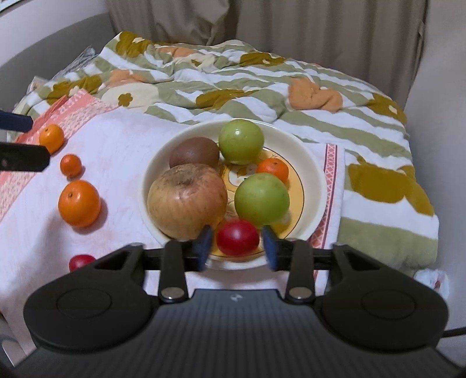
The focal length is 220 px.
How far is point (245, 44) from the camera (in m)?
1.144
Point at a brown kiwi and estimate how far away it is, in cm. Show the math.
Pixel: (193, 153)
Opposite edges: (170, 152), (219, 152)
Size in the image = 219 - 170 = 49 px
Real size ≈ 5.7 cm
Distance = focal length × real size / size in the image = 220 × 5.7 / 49 = 25.6 cm
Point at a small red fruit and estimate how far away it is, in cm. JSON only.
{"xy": [237, 237], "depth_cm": 14.6}
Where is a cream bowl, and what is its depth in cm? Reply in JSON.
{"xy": [314, 174], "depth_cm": 23.3}
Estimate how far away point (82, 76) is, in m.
0.891
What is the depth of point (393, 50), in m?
0.824
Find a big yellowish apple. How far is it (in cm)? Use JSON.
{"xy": [186, 200], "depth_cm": 16.7}
